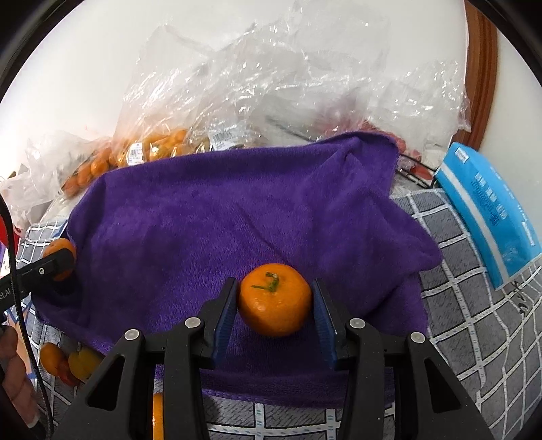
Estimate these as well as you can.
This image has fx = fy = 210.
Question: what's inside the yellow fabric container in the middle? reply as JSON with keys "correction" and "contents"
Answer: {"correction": "the fabric container is purple, not yellow", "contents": "a round orange fruit between two black gripper fingers"}

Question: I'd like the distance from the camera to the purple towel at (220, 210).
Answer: 7.5 inches.

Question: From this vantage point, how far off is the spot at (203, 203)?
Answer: 7.9 inches.

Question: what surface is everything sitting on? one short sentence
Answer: Everything sits on a grey and white patterned fabric.

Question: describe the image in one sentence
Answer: Black gripper fingers are around an orange fruit in an open purple fabric container, with more fruit and clear plastic bags nearby.

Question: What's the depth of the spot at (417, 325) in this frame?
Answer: 3.3 inches.

